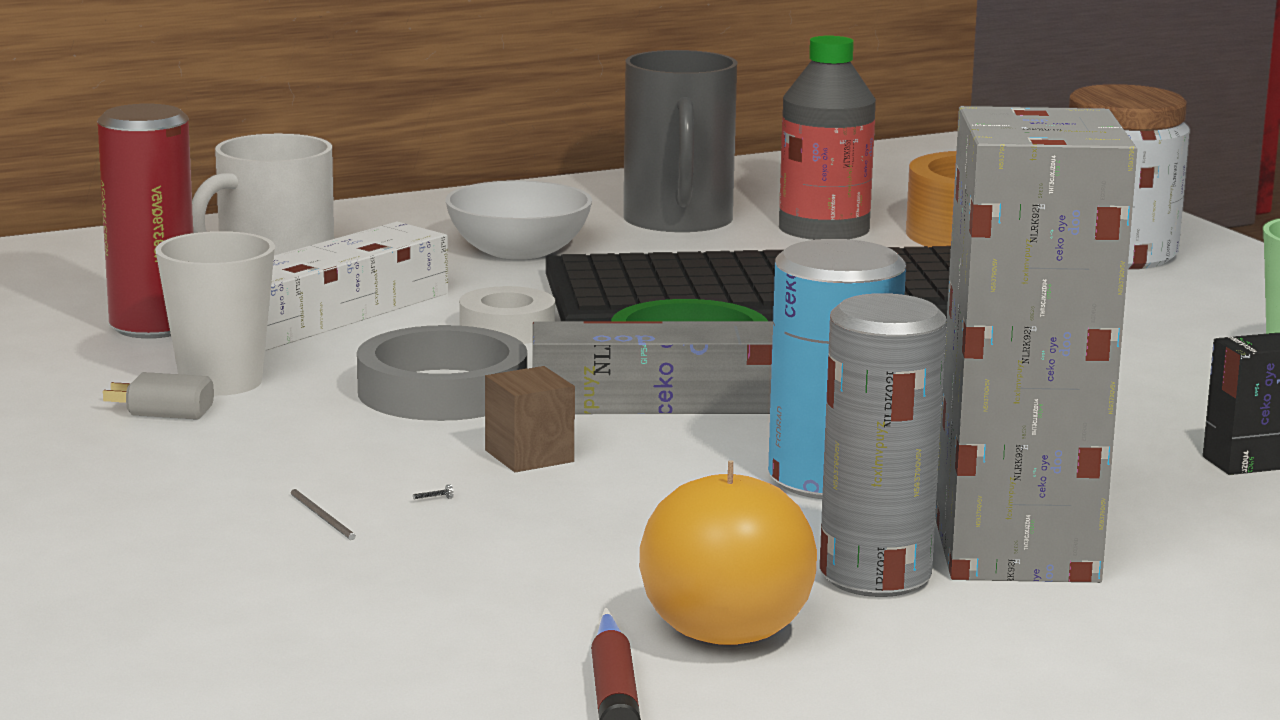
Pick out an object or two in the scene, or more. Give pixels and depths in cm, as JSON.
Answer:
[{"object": "box", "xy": [354, 280], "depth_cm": 153.2}]

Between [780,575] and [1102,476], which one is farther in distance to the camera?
[1102,476]

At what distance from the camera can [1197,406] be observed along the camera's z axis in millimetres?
1421

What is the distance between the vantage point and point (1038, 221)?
44.37 inches

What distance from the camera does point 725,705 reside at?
1057 millimetres

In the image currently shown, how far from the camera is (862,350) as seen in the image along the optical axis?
1.126m

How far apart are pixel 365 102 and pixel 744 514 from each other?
2.691ft

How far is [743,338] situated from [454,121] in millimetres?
533

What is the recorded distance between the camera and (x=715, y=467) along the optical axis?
1.319m

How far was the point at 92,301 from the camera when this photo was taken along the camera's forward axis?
1.574 m

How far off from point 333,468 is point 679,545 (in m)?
0.289

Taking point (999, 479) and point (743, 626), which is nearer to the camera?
point (743, 626)

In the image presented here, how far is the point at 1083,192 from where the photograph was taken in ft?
3.682

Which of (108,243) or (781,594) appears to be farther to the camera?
(108,243)

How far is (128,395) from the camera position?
1370 mm

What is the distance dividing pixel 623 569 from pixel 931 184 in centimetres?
59.5

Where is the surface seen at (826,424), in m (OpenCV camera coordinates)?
(0.086, 0.030, 1.159)

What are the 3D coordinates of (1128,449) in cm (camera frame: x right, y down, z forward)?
(26.4, 4.8, 135.4)
